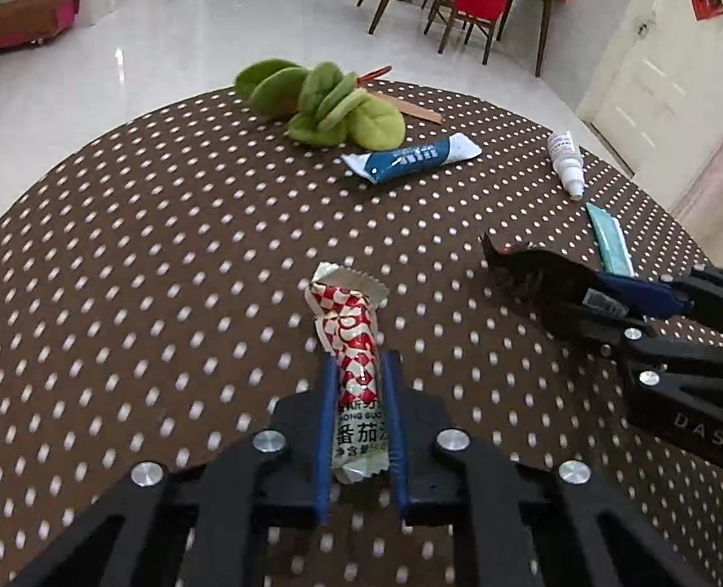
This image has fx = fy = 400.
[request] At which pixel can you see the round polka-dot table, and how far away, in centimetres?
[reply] (95, 285), 13.8 cm
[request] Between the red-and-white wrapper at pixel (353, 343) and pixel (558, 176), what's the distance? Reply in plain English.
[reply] 21.5 cm
